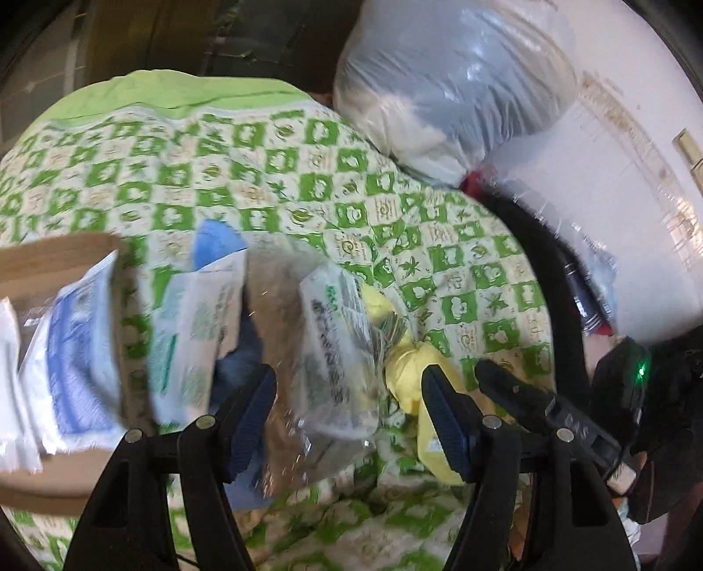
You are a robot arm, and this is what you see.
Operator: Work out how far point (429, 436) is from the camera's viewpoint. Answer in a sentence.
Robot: The depth of point (429, 436) is 21.4 cm.
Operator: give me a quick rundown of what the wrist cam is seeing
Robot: A bed or similar surface covered in a green-and-white checked cloth, with several plastic-wrapped packages lying on it and an open cardboard box at the left. A big stuffed plastic bag sits at the back near a pale wall. Black gripper fingers show along the bottom edge.
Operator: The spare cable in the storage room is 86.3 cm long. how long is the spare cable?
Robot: The spare cable is 86.3 cm long.
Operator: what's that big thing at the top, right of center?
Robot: A stuffed, pale plastic bag
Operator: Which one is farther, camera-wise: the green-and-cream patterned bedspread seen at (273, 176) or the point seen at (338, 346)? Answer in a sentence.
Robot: Of the green-and-cream patterned bedspread seen at (273, 176) and the point seen at (338, 346), the more distant from the viewpoint is the green-and-cream patterned bedspread.
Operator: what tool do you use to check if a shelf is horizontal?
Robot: A spirit level
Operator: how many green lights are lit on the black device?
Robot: Just one
